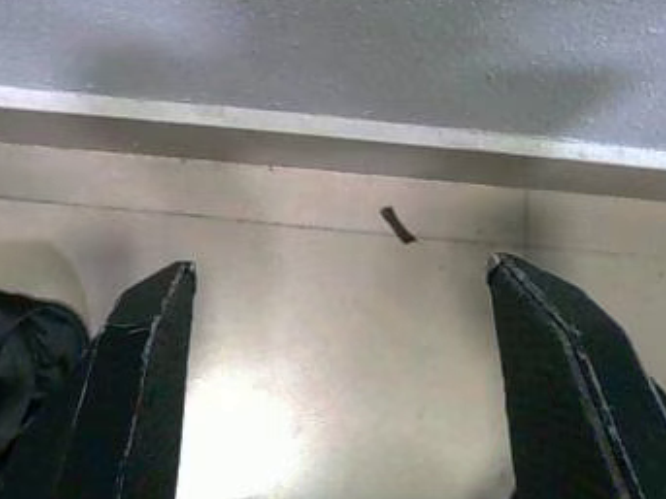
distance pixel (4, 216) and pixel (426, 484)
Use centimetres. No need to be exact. 44cm.
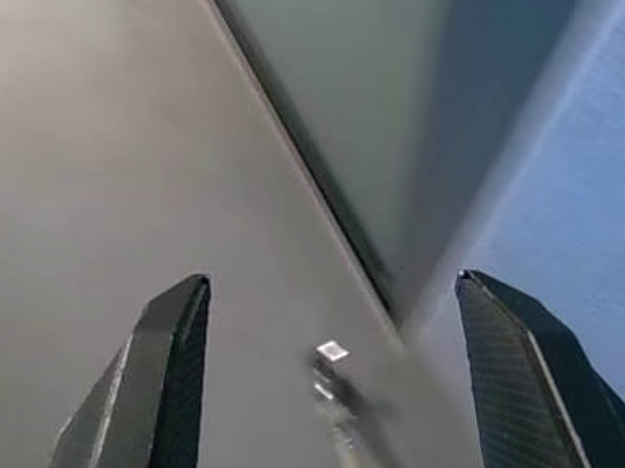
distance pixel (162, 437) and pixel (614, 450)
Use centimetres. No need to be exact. 5cm.
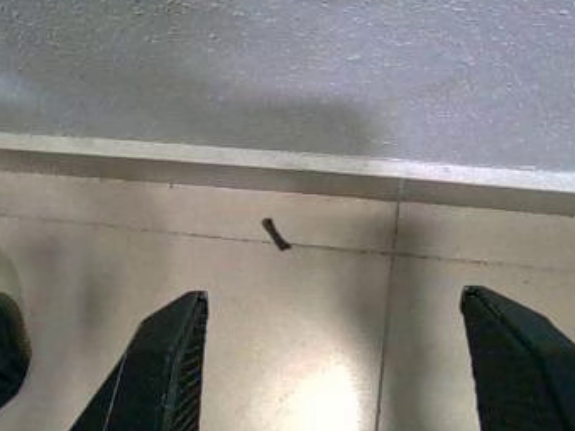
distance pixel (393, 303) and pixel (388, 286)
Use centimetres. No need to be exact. 2cm.
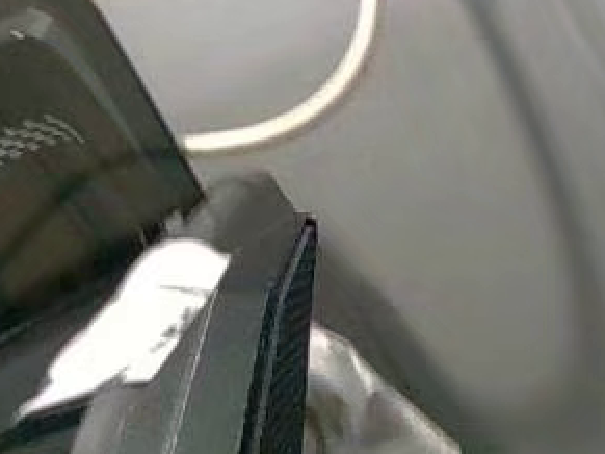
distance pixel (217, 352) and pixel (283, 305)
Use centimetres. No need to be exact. 1cm.
